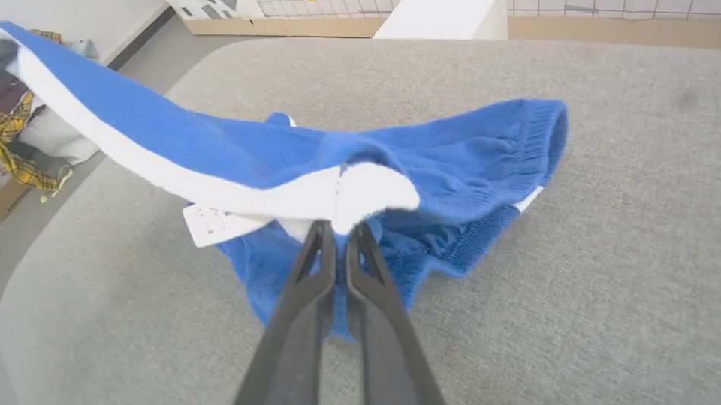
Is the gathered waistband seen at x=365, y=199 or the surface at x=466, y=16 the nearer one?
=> The gathered waistband seen at x=365, y=199
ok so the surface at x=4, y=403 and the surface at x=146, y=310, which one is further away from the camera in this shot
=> The surface at x=4, y=403
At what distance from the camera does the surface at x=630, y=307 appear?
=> 18.2 centimeters
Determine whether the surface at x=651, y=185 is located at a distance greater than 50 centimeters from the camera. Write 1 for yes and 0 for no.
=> 0
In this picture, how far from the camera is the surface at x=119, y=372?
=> 26.9 centimeters
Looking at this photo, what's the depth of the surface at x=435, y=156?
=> 20.8 centimeters
